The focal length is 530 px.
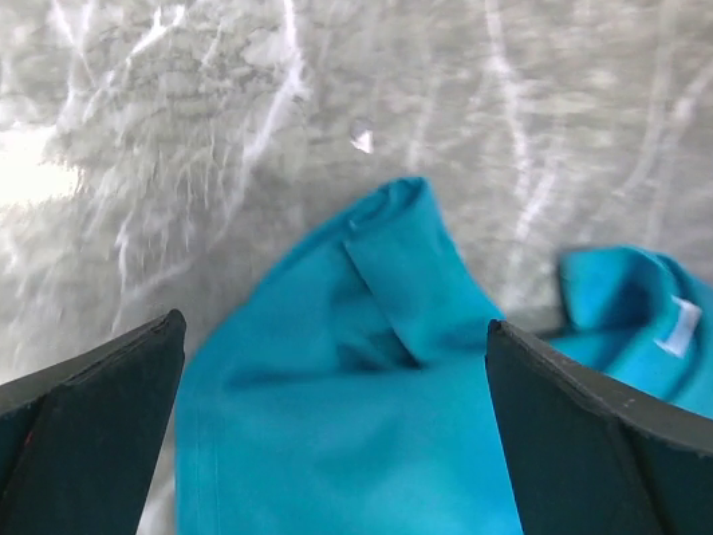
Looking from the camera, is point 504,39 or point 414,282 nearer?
point 414,282

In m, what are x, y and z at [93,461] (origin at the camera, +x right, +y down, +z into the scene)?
(-0.050, 0.037, 0.099)

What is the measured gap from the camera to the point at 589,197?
1.002 ft

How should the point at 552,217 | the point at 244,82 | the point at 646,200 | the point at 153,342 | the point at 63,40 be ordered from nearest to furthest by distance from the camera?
1. the point at 153,342
2. the point at 63,40
3. the point at 244,82
4. the point at 552,217
5. the point at 646,200

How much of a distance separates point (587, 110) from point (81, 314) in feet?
0.913

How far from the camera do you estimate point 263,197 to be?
0.222 m

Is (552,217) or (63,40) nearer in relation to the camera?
(63,40)

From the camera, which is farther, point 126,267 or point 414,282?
point 414,282

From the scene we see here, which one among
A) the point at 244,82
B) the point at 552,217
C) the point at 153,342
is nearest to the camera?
the point at 153,342

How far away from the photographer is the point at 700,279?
36.0cm

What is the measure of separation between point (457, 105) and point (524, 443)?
0.187m

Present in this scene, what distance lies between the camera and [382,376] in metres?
0.223

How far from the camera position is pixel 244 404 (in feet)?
0.665

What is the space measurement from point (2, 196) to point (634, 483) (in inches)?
7.98

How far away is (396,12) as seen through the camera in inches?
9.43

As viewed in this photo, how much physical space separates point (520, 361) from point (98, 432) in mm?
90

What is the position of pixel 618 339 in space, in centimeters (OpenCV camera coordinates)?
(13.9, 3.8, 27.7)

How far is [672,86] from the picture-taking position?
328 millimetres

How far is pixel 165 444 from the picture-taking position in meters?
0.214

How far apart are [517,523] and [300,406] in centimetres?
13.8

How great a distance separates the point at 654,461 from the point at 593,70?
28.6cm

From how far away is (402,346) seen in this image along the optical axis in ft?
0.781

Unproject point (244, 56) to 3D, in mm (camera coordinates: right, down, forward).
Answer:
(-45, -86, 212)
